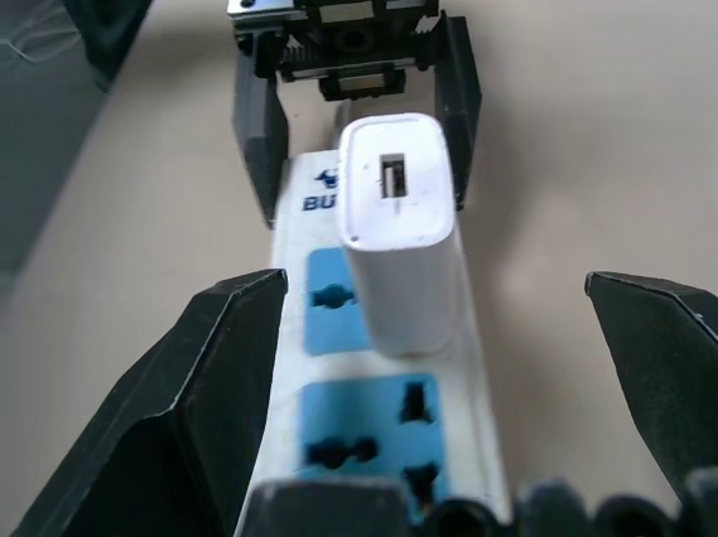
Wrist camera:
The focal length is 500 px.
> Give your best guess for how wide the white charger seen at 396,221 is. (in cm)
~2.2cm
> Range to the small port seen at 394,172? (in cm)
~11.0cm
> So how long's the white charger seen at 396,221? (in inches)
~2.3in
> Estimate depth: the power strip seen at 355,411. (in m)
~0.114m
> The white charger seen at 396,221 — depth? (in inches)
~3.9in
